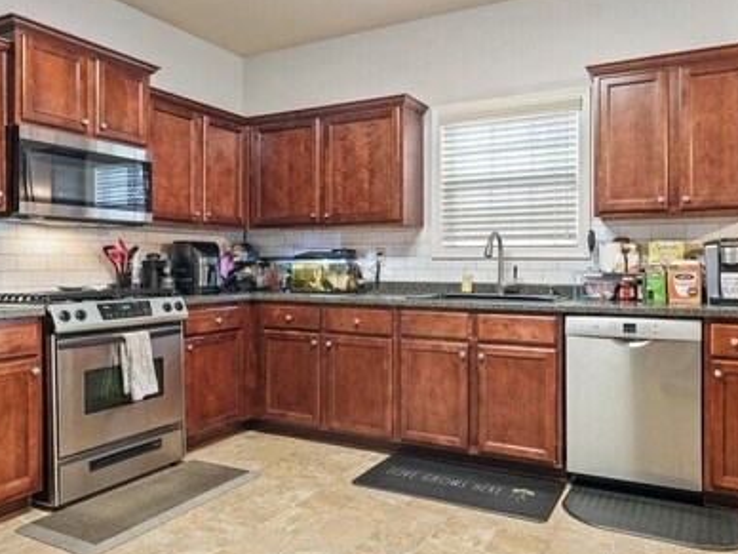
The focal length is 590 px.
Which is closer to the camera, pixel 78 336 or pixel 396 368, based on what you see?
pixel 78 336

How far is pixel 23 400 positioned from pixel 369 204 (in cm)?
238

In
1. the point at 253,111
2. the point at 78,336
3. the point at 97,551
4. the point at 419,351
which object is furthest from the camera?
the point at 253,111

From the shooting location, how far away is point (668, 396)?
9.50 ft

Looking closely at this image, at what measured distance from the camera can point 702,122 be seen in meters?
3.10

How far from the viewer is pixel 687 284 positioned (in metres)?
3.14

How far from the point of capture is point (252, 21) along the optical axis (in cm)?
438

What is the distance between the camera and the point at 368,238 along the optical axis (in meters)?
4.53

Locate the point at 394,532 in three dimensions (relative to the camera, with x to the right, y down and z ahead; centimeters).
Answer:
(12, 115, 266)

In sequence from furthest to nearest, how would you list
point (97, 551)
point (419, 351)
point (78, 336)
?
point (419, 351), point (78, 336), point (97, 551)

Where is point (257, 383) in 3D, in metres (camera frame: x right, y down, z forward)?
(-0.78, 0.75, 4.19)

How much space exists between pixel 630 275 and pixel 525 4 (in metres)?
1.96

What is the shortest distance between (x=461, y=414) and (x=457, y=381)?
0.19 m

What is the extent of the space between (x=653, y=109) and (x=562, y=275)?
44.9 inches

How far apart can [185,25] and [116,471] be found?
320 centimetres

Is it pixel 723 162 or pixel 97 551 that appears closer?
pixel 97 551

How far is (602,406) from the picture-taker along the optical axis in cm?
305

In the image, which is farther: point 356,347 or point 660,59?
point 356,347

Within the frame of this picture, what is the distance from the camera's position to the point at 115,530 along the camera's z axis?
269 centimetres

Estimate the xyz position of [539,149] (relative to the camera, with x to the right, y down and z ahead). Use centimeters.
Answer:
(115, -86, 394)

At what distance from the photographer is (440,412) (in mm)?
3522

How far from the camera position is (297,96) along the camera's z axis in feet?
16.0

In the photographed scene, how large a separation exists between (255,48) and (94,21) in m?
1.36
